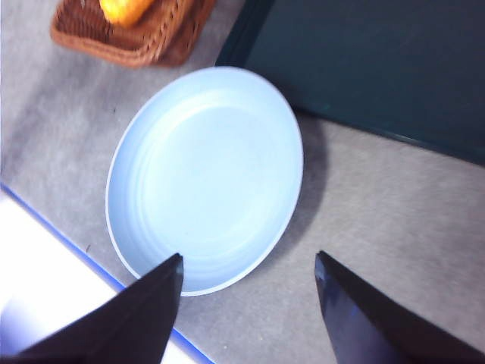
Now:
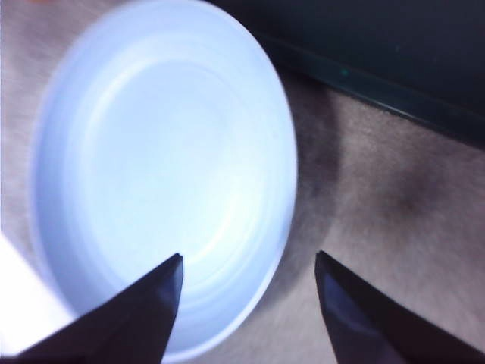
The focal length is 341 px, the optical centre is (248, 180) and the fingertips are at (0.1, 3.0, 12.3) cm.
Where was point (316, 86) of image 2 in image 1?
[311, 116]
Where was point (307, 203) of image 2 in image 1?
[307, 185]
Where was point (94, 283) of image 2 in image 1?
[150, 259]
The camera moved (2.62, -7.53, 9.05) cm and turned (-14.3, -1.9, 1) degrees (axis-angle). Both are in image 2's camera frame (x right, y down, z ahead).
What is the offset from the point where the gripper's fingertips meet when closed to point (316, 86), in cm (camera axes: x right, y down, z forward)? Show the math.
In image 1: (311, 116)
Lens distortion: small
With the camera's turn undone = (311, 116) rotated by (14.3, 1.9, -1) degrees = (327, 19)
Parallax in y = 19 − 86 = -67 px
Pixels from centre = 19 − 180 = -161 px
Depth = (focal length × move down − pixels from centre × move ahead) ÷ parallax = (341 × (-7.53) − (-161) × 9.05) ÷ (-67) = (-2567.73 − (-1457.05)) ÷ (-67) = -1110.68 ÷ (-67) = 16.6 cm
Right of the camera = (x − centre x) × depth ÷ focal length = (316 − 248) × 16.6 ÷ 341 = 3.3 cm
Down from the camera = (y − centre y) × depth ÷ focal length = (86 − 180) × 16.6 ÷ 341 = -4.6 cm
Offset = (right, down, depth) − fingertips = (3.3, -4.6, 16.6) − (0.1, 3.0, 12.3) = (3.2, -7.6, 4.3) cm
Is that point where the fingertips would close? no
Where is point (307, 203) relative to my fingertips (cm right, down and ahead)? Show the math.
In image 1: (307, 185)
Lens distortion: small
With the camera's turn undone = (307, 185) rotated by (14.3, 1.9, -1) degrees = (320, 97)
Parallax in y = 97 − 203 = -106 px
Pixels from centre = 97 − 180 = -83 px
Depth = (focal length × move down − pixels from centre × move ahead) ÷ parallax = (341 × (-7.53) − (-83) × 9.05) ÷ (-106) = (-2567.73 − (-751.15)) ÷ (-106) = -1816.58 ÷ (-106) = 17.1 cm
Right of the camera = (x − centre x) × depth ÷ focal length = (307 − 248) × 17.1 ÷ 341 = 3.0 cm
Down from the camera = (y − centre y) × depth ÷ focal length = (203 − 180) × 17.1 ÷ 341 = 1.2 cm
Offset = (right, down, depth) − fingertips = (3.0, 1.2, 17.1) − (0.1, 3.0, 12.3) = (2.9, -1.8, 4.8) cm
Is that point where the fingertips would close? no
